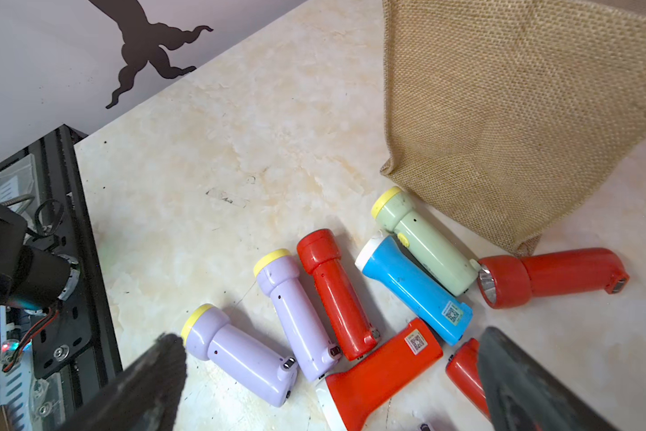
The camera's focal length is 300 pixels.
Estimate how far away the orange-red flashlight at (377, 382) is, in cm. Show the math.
Actual size ≈ 11.5 cm
Edge pixels: (325, 418), (438, 342)
Apparent size = √((438 - 325)² + (418 - 342)²) = 136 px
Depth = focal length × actual size / apparent size = 300 × 11.5 / 136 = 25.4 cm
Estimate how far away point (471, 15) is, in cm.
19.1
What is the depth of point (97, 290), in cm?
38.9
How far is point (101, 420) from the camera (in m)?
0.061
